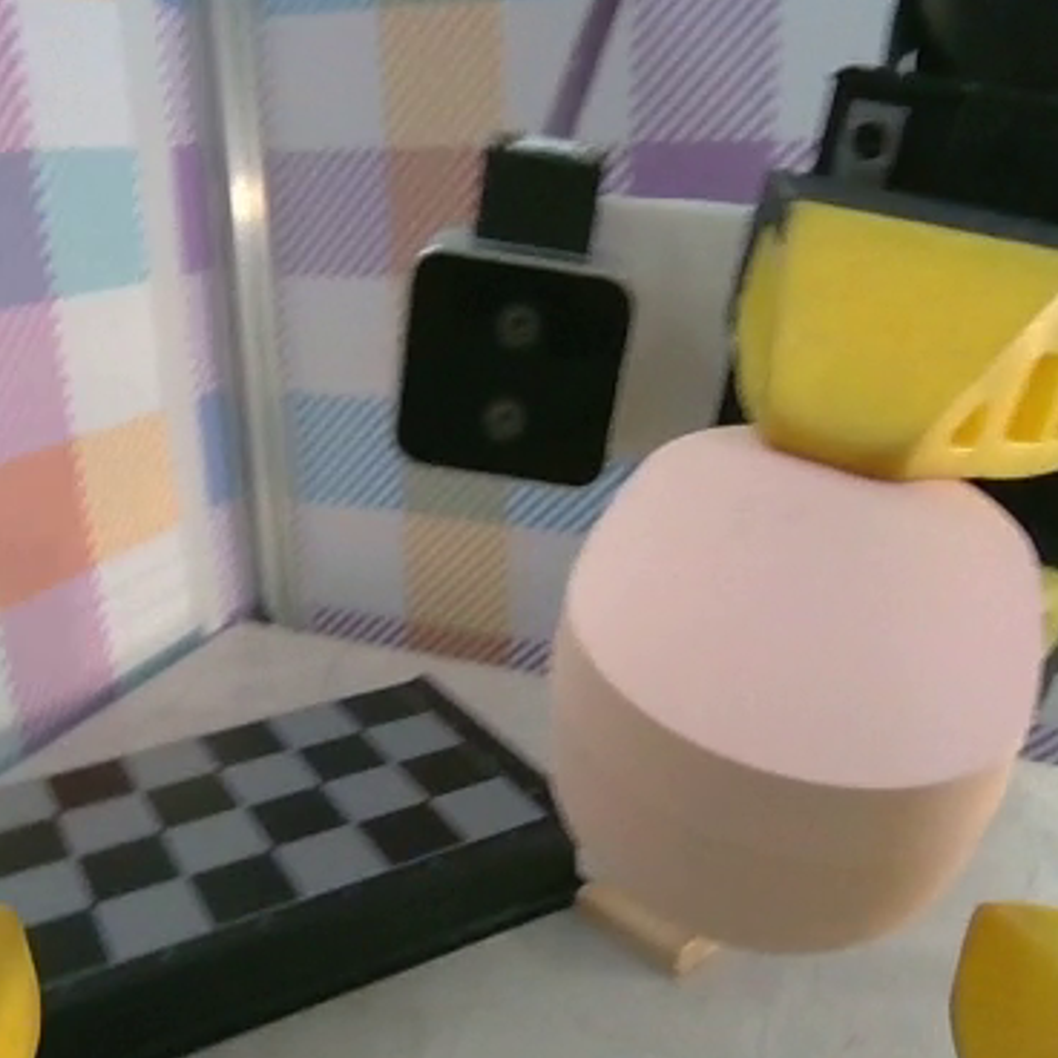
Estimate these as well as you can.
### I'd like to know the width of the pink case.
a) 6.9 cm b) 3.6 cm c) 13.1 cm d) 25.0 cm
b

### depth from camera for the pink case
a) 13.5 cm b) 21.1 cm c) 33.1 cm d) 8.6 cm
d

